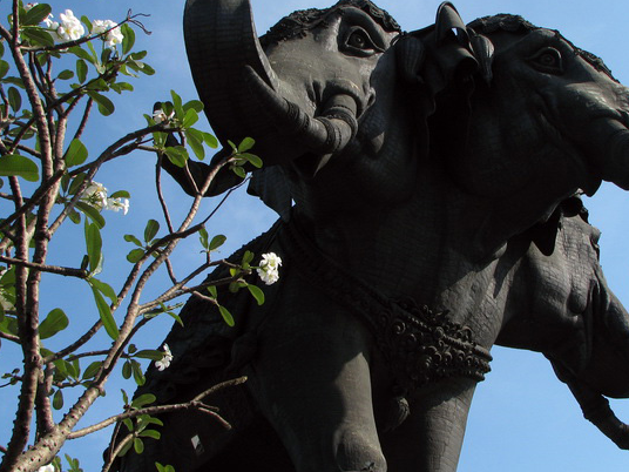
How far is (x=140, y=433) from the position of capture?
130 inches

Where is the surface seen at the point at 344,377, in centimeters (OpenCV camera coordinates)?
(11, 54, 459)

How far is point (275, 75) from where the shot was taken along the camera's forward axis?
165 inches

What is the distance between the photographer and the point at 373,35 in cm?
497

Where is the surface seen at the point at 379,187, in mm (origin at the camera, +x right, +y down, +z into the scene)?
(258, -193, 4729)

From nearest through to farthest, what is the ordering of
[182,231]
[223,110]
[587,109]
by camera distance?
[182,231], [223,110], [587,109]

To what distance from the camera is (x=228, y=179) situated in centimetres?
467

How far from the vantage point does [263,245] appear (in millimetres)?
5295

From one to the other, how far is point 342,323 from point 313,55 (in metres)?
1.05

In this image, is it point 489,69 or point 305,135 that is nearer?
point 305,135

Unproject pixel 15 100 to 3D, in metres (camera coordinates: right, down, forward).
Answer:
(-0.84, -0.38, 3.39)

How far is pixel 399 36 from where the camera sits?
510 cm

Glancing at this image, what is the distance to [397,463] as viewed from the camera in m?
4.91

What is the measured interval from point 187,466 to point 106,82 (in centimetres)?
223

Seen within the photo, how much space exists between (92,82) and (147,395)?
2.80 feet

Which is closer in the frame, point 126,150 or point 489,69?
point 126,150

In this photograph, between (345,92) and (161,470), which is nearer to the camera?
(161,470)

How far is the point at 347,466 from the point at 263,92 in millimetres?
1407

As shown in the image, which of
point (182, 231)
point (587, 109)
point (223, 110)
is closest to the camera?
point (182, 231)

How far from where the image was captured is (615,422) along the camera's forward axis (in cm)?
561

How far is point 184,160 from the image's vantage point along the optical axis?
325 cm

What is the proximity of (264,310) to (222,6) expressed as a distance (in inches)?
55.7

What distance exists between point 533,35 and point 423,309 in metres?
1.32
